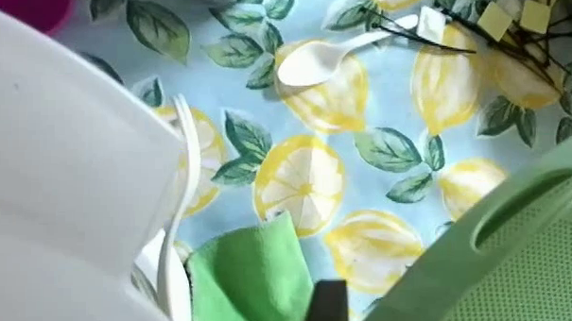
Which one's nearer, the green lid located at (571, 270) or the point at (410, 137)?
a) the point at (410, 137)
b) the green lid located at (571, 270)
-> b
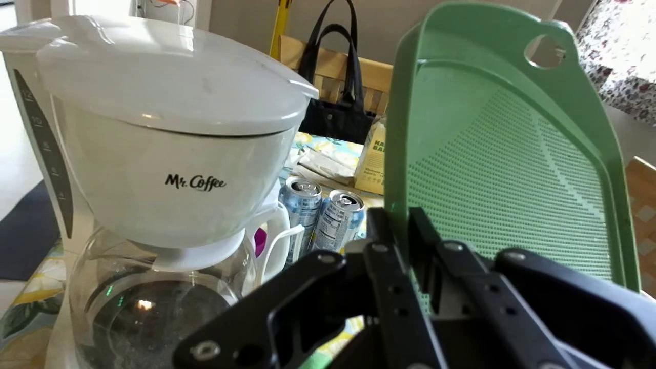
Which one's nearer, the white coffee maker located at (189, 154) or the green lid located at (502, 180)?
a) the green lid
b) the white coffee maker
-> b
